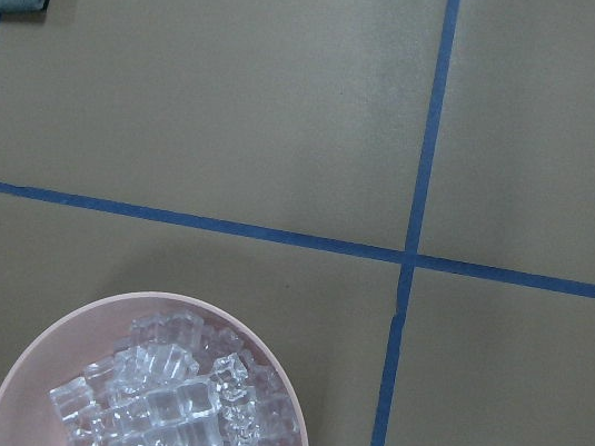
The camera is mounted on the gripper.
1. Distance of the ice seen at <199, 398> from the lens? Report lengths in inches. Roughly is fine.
13
